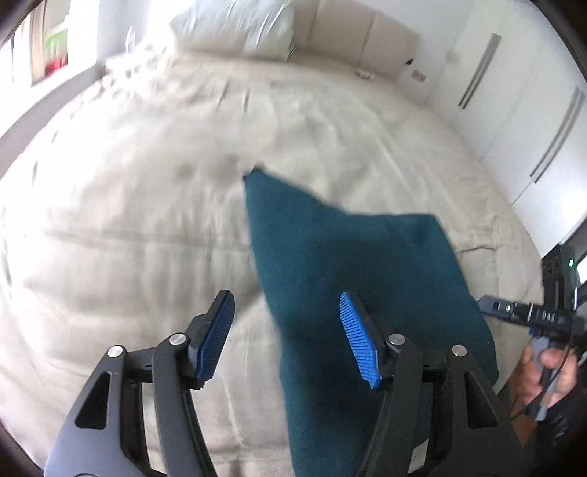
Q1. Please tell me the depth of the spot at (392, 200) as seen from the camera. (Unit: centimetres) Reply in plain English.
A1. The camera is separated from the spot at (392, 200) by 40.1 centimetres.

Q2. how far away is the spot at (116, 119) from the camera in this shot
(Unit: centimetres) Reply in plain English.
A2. The camera is separated from the spot at (116, 119) by 35.1 centimetres.

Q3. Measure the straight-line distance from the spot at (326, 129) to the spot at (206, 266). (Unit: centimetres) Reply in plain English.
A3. Between the spot at (326, 129) and the spot at (206, 266), the distance is 45.2 centimetres.

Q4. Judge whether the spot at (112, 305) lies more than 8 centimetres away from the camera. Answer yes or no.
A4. yes

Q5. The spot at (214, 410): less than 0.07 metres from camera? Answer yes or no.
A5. no

